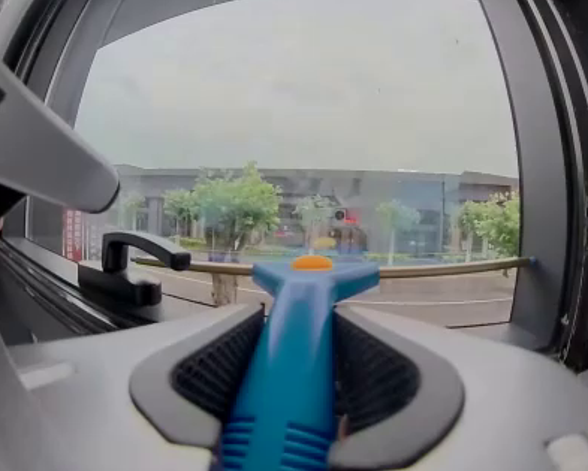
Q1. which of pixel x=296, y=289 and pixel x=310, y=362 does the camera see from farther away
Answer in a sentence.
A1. Comparing how far pixel x=296, y=289 and pixel x=310, y=362 are from the camera, the farther is pixel x=296, y=289.

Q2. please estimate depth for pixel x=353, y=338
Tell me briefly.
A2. From the lens, pixel x=353, y=338 is about 86 millimetres away.

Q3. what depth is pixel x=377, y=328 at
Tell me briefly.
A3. Pixel x=377, y=328 is at a depth of 77 millimetres.

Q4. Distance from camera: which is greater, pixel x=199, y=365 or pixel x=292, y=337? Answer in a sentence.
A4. In terms of distance to the camera, between pixel x=199, y=365 and pixel x=292, y=337 the larger belongs to pixel x=292, y=337.

